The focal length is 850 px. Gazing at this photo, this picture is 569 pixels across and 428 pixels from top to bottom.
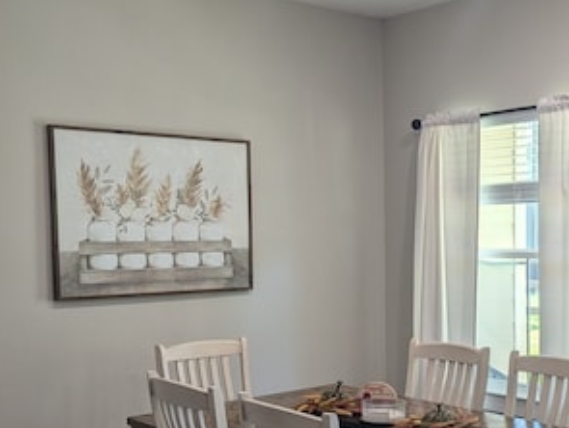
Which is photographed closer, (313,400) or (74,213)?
(313,400)

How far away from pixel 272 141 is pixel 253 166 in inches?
7.4

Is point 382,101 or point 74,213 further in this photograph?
point 382,101

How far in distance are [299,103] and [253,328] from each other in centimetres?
123

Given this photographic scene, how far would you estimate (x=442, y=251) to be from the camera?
176 inches

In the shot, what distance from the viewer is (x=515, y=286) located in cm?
421

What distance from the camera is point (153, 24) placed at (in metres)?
4.17

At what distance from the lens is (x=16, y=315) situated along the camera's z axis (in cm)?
375

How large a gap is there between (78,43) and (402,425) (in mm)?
2268

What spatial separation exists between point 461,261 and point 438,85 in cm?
97

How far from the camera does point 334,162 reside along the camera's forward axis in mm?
4776

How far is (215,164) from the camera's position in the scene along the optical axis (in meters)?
4.29

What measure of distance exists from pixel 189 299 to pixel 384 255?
128 centimetres

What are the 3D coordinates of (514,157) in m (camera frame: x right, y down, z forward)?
(1.16, -0.29, 4.24)

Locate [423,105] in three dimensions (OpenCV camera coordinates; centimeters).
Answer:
(77, -60, 471)

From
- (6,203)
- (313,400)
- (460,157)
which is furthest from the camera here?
(460,157)

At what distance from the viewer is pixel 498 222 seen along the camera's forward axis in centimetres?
433

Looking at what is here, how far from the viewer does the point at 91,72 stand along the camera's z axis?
3.99 meters

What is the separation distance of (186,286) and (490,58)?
6.22 ft

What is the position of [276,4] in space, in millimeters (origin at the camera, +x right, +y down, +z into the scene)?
(-27, -1075, 4584)

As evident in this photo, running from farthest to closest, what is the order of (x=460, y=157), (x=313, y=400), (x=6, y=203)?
(x=460, y=157) > (x=6, y=203) > (x=313, y=400)

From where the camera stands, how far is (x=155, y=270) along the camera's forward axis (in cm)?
408

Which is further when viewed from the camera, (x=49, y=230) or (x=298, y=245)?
(x=298, y=245)
